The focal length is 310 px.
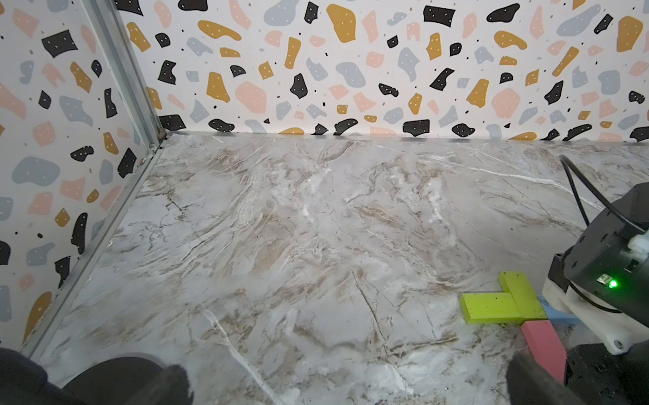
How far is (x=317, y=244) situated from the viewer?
410 millimetres

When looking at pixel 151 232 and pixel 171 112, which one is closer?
pixel 151 232

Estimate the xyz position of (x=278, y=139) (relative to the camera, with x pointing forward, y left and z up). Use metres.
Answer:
(0.565, 0.082, 0.107)

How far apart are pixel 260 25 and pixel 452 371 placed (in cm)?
50.6

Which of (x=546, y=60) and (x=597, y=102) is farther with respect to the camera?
(x=597, y=102)

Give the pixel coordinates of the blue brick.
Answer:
(555, 313)

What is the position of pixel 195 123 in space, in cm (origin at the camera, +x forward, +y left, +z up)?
(58.6, 23.8, 13.7)

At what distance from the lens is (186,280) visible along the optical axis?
1.222 ft

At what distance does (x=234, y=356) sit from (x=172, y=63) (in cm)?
44.1

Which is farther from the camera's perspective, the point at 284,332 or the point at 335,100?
the point at 335,100

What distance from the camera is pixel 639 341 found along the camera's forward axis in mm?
213

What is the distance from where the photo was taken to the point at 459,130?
0.598 m

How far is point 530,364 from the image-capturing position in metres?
0.089

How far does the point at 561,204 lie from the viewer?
0.470 meters

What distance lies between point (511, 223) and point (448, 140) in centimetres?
19.8

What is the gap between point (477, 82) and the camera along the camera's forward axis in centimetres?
54.0

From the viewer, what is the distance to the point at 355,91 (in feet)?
1.794

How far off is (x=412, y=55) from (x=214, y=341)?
488mm
